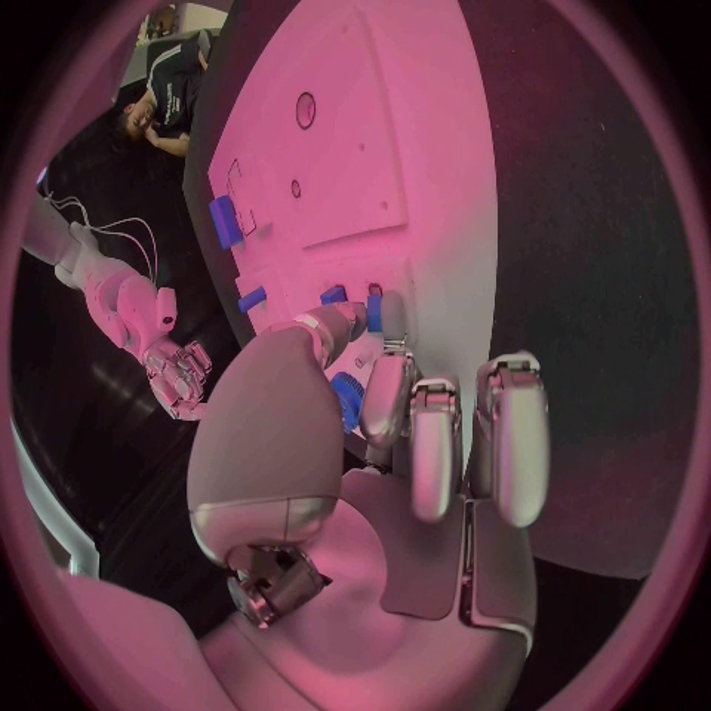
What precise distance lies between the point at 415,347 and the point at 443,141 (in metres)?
0.113

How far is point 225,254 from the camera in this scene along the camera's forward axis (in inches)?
13.88

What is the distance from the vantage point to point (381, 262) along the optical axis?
0.422ft

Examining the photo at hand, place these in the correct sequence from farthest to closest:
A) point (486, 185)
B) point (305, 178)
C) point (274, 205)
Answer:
point (274, 205) → point (305, 178) → point (486, 185)

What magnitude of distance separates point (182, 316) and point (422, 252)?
47.89 inches

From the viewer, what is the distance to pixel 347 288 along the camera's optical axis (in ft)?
0.516

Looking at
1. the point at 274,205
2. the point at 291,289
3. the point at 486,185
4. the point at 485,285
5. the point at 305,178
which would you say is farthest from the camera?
the point at 291,289

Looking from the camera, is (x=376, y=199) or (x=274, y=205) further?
(x=274, y=205)

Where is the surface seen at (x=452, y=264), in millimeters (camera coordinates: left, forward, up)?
(-56, 106, 43)

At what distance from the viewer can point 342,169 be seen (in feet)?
0.364

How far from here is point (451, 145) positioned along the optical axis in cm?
7.4

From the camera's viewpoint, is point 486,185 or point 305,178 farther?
point 305,178

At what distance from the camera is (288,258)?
20.3 centimetres

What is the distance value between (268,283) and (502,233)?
0.856 feet

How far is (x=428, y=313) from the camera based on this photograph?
0.430 ft

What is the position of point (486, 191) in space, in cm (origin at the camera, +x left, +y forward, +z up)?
(-6.4, 7.5, 6.6)

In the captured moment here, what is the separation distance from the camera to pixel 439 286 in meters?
0.118

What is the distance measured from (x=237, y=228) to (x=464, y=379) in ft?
1.037

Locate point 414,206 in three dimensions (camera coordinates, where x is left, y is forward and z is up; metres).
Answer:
(-0.033, 0.103, 0.070)

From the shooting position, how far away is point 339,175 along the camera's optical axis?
0.114 metres

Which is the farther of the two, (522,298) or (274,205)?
(274,205)
